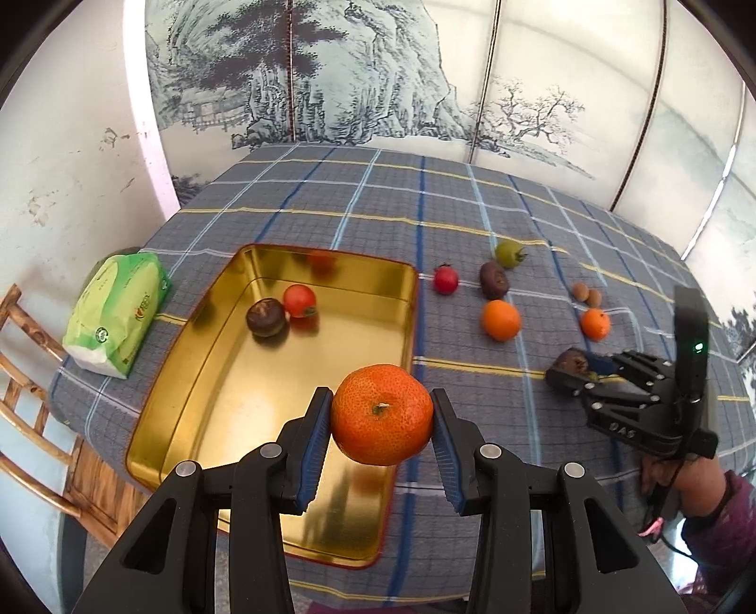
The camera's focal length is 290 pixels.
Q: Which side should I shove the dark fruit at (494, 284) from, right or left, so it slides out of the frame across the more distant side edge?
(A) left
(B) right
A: B
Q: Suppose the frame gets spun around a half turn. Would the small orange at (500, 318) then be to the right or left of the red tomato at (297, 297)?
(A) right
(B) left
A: B
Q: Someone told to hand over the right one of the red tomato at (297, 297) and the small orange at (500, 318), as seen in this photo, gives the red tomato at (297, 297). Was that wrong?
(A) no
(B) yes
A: B
